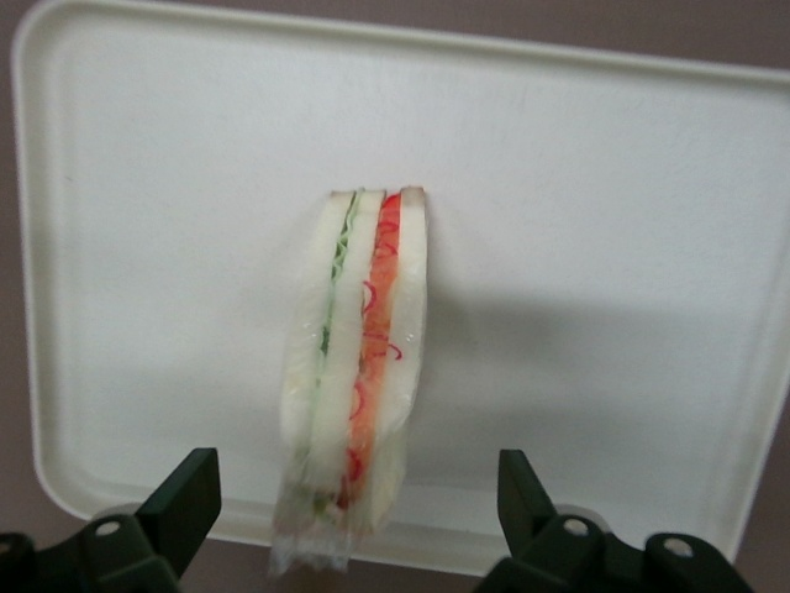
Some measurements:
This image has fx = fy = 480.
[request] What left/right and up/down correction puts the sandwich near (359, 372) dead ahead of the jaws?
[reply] 0.2 cm to the left and 2.4 cm up to line up with the sandwich near (359, 372).
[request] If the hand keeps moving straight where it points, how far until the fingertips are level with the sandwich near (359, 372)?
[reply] Close to 1.7 cm.
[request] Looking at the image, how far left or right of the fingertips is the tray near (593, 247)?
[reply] Best guess: 10.6 cm to the right.
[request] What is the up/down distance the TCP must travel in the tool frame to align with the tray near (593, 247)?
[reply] Go 6.7 cm up.
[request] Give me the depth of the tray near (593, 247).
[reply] The depth is 23.0 cm.
